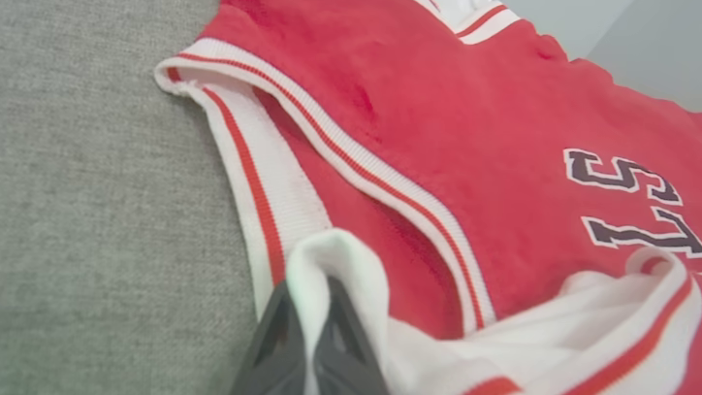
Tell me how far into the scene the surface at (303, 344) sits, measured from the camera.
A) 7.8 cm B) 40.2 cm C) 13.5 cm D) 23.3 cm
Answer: A)
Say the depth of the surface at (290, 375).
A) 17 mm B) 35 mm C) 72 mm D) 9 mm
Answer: C)
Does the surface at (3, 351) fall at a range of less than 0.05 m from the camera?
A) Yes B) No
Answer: B)
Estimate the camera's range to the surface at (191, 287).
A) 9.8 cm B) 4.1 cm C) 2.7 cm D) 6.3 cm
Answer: A)
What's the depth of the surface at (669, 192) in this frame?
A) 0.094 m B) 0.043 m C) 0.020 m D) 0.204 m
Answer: D)
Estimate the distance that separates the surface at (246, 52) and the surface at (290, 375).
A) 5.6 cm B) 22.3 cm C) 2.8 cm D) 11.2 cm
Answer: D)
